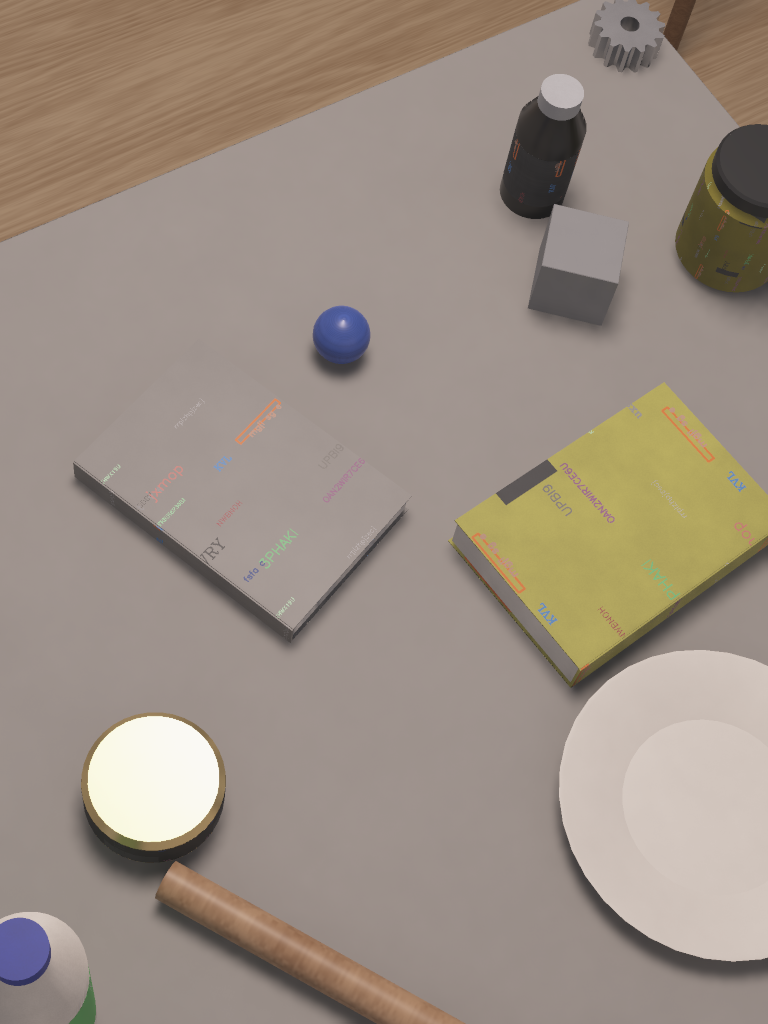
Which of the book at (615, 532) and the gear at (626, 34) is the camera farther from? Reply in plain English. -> That would be the gear.
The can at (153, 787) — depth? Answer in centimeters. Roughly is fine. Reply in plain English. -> The camera is 102 cm from the can at (153, 787).
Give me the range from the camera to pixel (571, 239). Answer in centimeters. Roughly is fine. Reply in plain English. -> I'd say 121 cm.
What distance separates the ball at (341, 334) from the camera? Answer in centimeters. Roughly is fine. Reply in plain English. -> Estimated at 118 cm.
